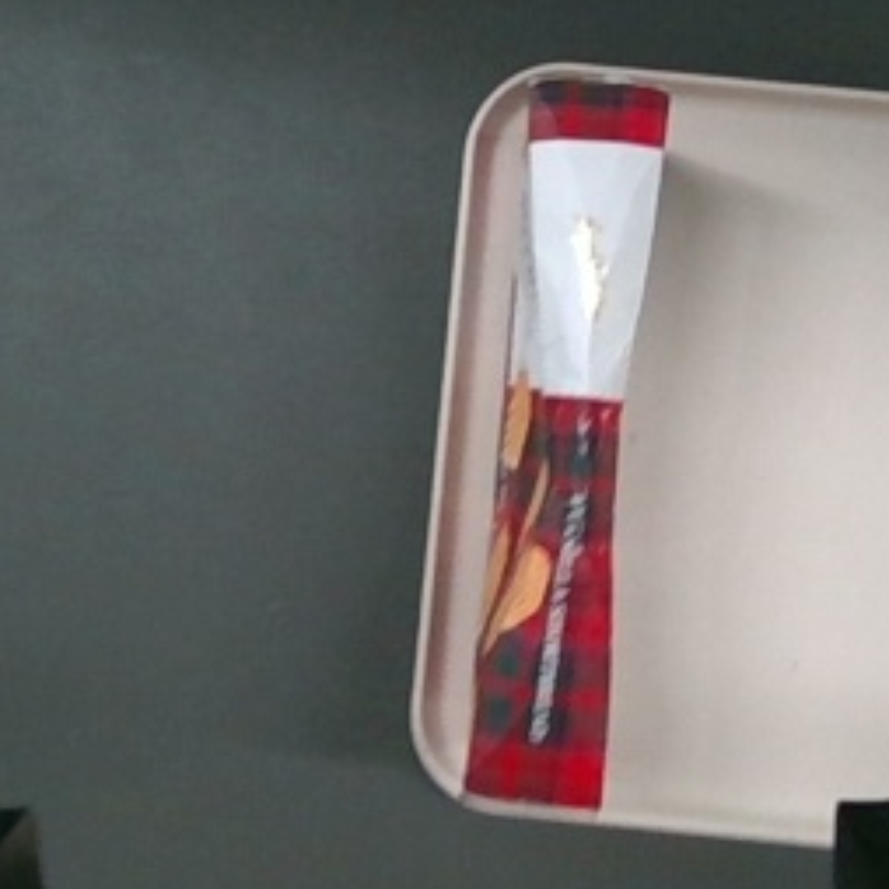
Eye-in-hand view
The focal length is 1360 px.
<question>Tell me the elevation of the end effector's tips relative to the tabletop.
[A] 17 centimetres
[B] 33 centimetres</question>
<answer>B</answer>
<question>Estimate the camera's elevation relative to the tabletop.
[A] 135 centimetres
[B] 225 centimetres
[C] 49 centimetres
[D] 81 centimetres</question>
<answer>C</answer>
